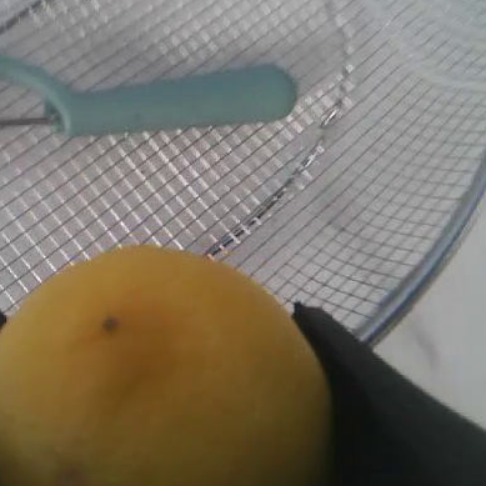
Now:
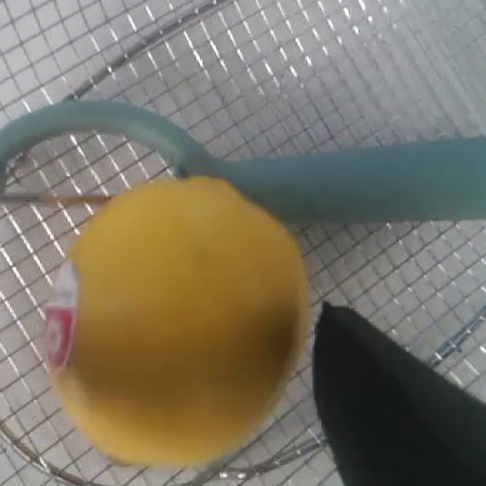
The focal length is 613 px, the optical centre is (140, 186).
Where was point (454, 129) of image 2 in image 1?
[259, 56]
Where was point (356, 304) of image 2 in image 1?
[193, 189]
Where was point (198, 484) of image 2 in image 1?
hidden
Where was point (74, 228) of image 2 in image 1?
out of view
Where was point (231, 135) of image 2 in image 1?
[89, 72]
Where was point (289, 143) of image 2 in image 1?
[134, 75]
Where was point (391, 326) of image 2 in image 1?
[220, 203]
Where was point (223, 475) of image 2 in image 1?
hidden
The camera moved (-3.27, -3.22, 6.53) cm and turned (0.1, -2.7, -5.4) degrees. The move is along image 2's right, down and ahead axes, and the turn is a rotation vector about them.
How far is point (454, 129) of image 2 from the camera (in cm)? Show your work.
In image 1: (259, 56)
Lens distortion: small
Without the rotation = (259, 56) rotated by (-0.1, 2.7, 5.4) degrees = (301, 69)
Shift in x = 301 - 454 = -153 px
Pixels from centre = 301 - 140 = 161 px
Depth = (focal length × move right - pixels from centre × move ahead) / shift = (613 × (-3.27) - 161 × 6.53) / (-153) = (-2004.51 - 1051.33) / (-153) = -3055.84 / (-153) = 20.0 cm
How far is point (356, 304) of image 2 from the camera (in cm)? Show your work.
In image 1: (193, 189)
Lens distortion: small
Without the rotation = (193, 189) rotated by (-0.1, 2.7, 5.4) degrees = (222, 196)
Shift in x = 222 - 356 = -134 px
Pixels from centre = 222 - 140 = 82 px
Depth = (focal length × move right - pixels from centre × move ahead) / shift = (613 × (-3.27) - 82 × 6.53) / (-134) = (-2004.51 - 535.46) / (-134) = -2539.97 / (-134) = 19.0 cm
